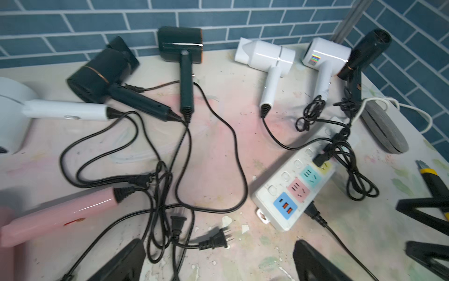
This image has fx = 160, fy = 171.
Q: in the gripper frame, how should the end effector translate to align with the plug seen at (219, 240)?
a: 1 mm left; 147 mm up b: 1 mm left; 147 mm down
Answer: b
Which way is the pink blow dryer seen at (80, 208) from the fingertips, left or right, and how far?
a: 205 mm right b: 205 mm left
Answer: b
Need depth of the plug seen at (219, 240) from the camera.
a: 93 mm b: 154 mm c: 254 mm d: 56 mm
Answer: c
Question for the scene: gripper goes 67 mm ahead in its facing direction — is the pink blow dryer seen at (80, 208) still beyond it?
a: Yes b: No
Answer: a
